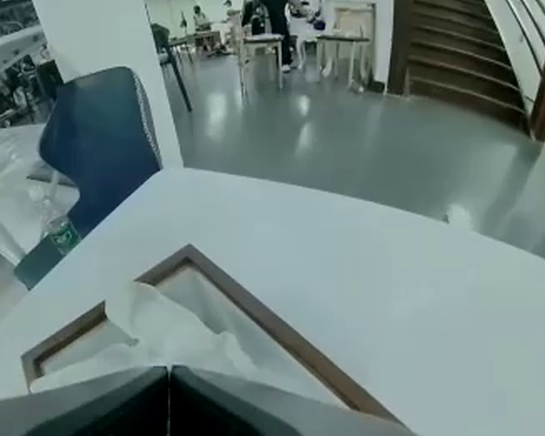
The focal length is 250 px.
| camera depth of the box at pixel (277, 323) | 20 cm. |
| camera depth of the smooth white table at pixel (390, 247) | 27 cm. |
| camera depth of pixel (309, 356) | 18 cm. |
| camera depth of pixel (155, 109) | 78 cm. |
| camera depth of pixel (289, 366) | 17 cm. |
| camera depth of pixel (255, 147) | 145 cm. |
